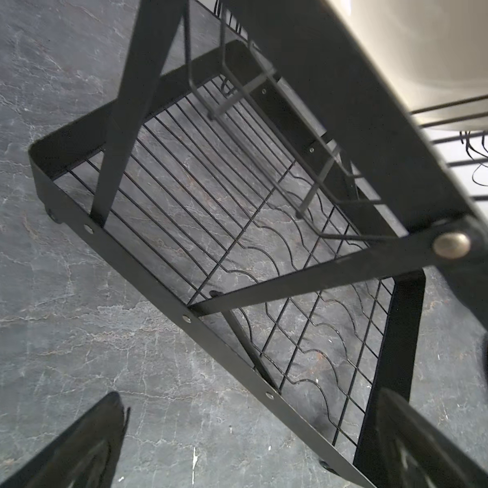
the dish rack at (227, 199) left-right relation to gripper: Left.
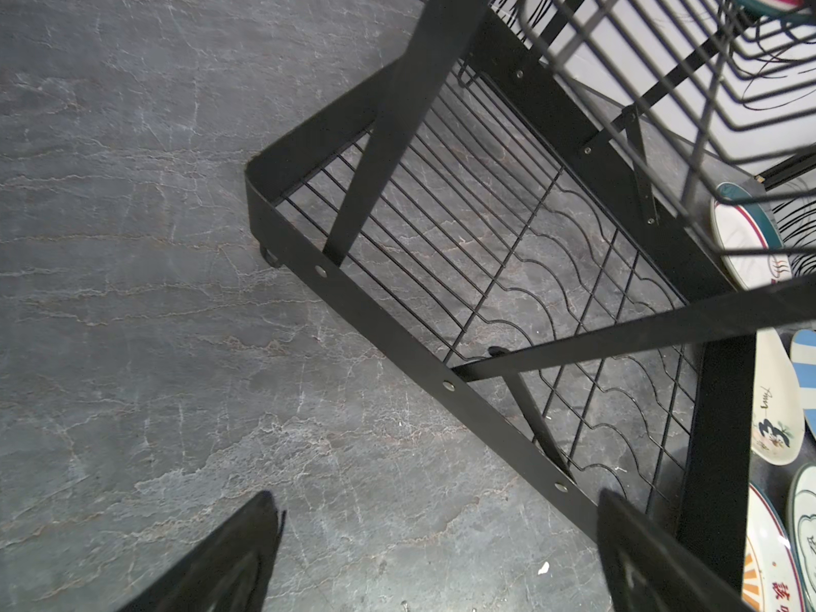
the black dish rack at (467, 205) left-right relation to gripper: Right.
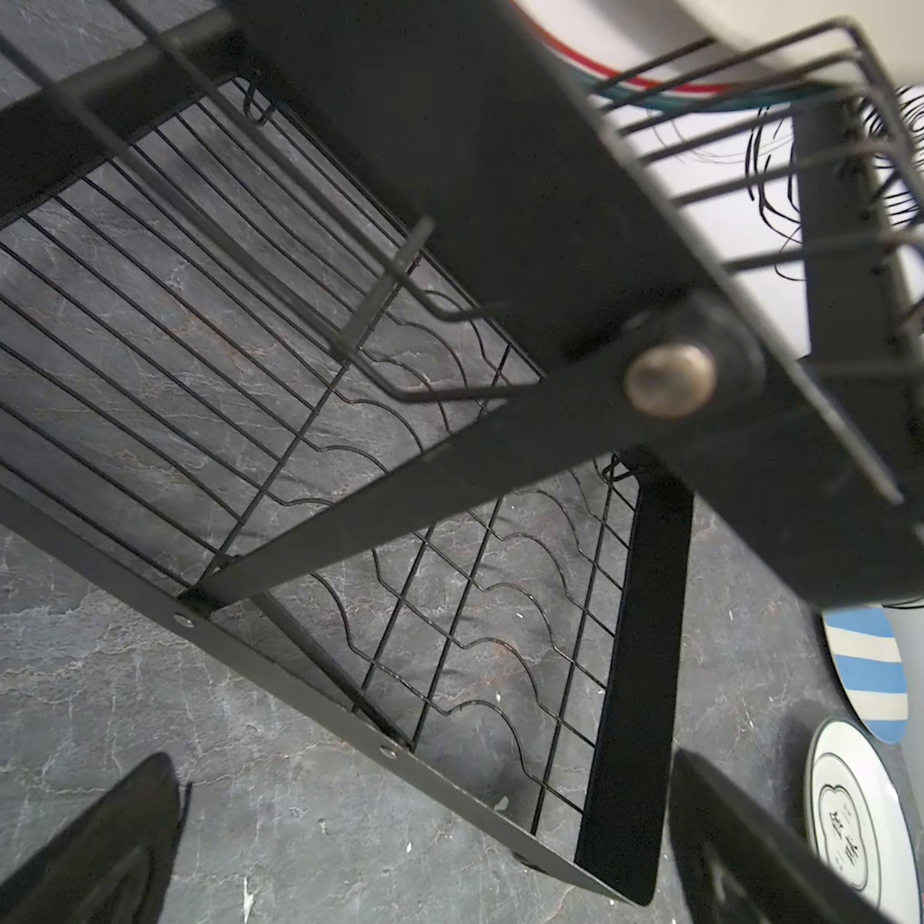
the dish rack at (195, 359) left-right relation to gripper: Left.
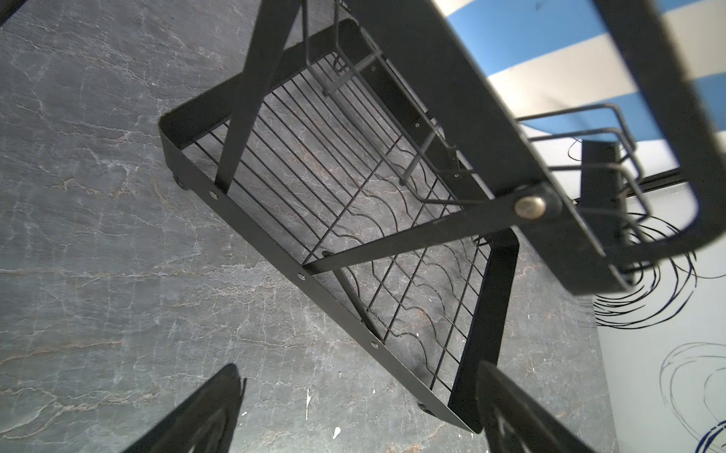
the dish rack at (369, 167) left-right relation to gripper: Right.
